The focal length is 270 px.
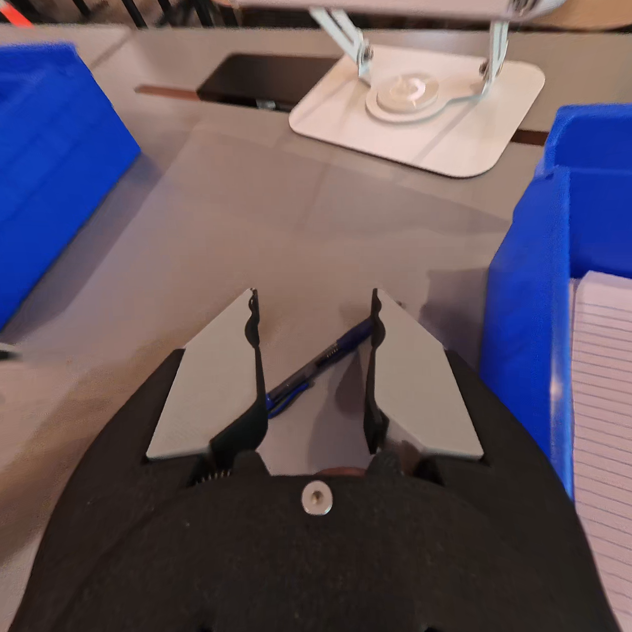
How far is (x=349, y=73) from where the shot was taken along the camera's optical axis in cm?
32.1

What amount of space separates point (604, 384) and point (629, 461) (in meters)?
0.040

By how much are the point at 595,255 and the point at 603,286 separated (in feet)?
0.082

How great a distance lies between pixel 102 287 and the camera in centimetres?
26.0

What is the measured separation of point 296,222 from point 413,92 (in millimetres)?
187

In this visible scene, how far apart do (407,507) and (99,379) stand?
26.1cm

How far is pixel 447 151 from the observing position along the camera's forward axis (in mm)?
246

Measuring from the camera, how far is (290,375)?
0.193 meters

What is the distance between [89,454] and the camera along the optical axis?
6.0 cm

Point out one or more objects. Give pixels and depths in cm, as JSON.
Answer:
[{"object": "blue pen", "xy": [318, 366], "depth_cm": 18.9}, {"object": "blue bin", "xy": [526, 307], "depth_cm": 11.1}, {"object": "lined notepad", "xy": [602, 393], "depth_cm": 15.4}]

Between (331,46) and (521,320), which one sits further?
(331,46)

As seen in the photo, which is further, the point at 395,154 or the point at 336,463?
the point at 395,154

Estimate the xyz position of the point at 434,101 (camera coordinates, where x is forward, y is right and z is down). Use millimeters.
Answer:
(269, 120, -218)

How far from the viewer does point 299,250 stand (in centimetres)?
23.6

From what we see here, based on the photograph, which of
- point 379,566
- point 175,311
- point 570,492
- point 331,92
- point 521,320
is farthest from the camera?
point 331,92

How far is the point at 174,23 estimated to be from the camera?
7.576 feet

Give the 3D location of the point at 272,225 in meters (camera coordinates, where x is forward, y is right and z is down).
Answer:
(0.253, -0.041, -0.086)

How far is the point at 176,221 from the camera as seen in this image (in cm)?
27.8
